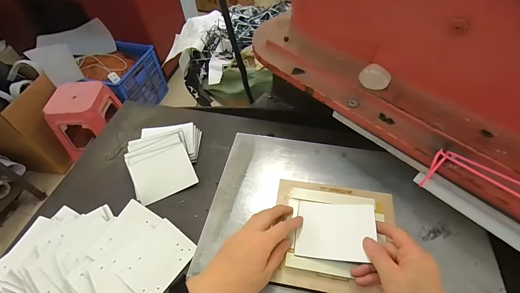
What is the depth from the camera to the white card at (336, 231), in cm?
37.8
